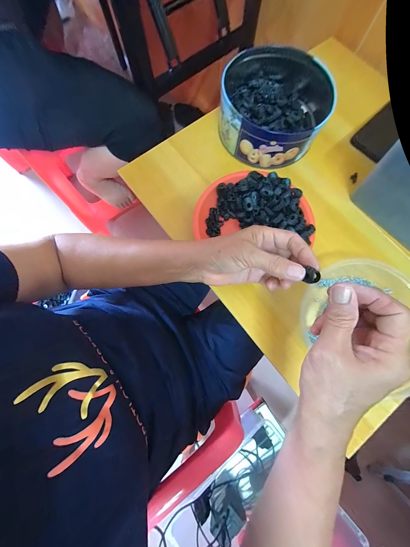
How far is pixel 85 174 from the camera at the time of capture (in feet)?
2.08

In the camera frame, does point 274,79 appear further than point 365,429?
Yes

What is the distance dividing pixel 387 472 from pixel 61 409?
1022mm

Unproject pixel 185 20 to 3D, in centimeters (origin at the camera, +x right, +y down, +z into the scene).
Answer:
(-4.5, -58.2, 45.3)

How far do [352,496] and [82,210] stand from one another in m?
1.58

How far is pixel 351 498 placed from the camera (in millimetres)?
811

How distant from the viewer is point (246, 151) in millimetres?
353

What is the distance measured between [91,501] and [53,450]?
5.3 cm

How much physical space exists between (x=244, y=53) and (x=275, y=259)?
1.292 ft

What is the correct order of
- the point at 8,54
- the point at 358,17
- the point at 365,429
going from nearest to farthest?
1. the point at 365,429
2. the point at 8,54
3. the point at 358,17

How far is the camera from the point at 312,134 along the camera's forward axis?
318 millimetres

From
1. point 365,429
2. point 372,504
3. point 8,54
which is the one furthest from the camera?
point 372,504

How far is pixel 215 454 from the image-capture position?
311mm

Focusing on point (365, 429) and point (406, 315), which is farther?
point (365, 429)

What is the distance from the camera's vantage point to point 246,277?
265 mm

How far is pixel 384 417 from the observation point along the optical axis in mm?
284

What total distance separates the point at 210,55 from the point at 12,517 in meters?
0.82

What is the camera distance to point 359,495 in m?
0.80

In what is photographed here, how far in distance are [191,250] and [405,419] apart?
124.4cm

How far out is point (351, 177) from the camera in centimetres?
37.0

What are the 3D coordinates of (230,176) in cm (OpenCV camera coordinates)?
(4.5, -16.9, 34.4)

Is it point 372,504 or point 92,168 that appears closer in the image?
point 92,168

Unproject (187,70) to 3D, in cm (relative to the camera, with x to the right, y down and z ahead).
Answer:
(-4.5, -50.9, 49.3)
